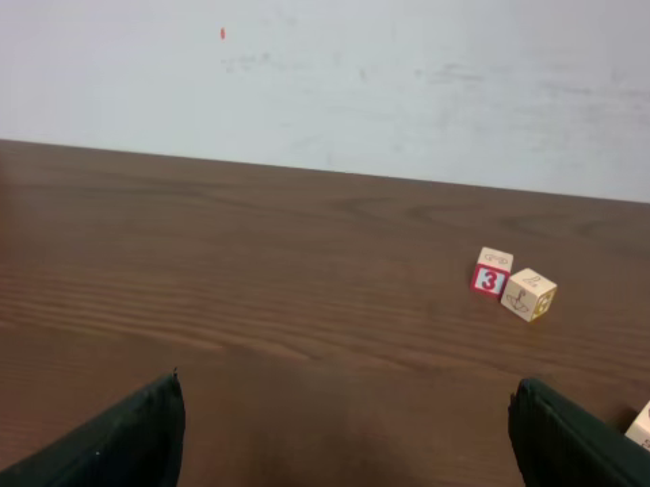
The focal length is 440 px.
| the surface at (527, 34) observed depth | 49 cm |
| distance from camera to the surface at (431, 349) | 34 cm |
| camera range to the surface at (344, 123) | 58 cm |
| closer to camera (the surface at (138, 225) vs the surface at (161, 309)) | the surface at (161, 309) |
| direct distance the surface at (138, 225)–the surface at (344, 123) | 28 cm |
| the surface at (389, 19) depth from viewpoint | 51 cm |
